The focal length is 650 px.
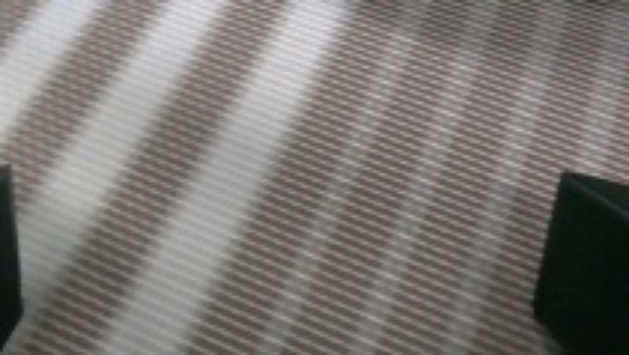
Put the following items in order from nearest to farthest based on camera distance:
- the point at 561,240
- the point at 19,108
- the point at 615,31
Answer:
the point at 561,240
the point at 19,108
the point at 615,31

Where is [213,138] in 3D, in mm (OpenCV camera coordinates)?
(-18, -7, 114)

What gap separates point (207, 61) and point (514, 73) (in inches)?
2.30

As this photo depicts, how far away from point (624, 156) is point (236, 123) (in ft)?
0.226

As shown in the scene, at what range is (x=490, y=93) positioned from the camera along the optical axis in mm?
127

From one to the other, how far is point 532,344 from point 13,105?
96 millimetres

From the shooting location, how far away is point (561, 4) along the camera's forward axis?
0.461 feet

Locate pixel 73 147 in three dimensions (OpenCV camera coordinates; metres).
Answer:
(-0.043, -0.005, 0.109)

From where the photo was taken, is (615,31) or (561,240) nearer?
(561,240)

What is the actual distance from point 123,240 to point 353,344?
4.0 cm

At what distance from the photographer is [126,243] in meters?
0.103

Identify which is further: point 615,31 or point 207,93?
point 615,31

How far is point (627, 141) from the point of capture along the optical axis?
0.126m

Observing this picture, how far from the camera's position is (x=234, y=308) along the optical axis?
0.329 feet

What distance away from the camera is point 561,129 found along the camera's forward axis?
125mm

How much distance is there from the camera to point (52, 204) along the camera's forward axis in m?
0.104

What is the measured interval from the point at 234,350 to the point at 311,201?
1.12 inches

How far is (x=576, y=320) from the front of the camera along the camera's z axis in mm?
88

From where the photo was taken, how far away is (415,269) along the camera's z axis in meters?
0.108

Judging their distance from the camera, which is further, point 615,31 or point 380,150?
point 615,31

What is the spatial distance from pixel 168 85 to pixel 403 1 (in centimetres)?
5.1

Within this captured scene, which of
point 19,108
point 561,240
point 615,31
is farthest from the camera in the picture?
point 615,31

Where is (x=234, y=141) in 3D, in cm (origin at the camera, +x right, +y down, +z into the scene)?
(-1.5, -0.6, 11.4)
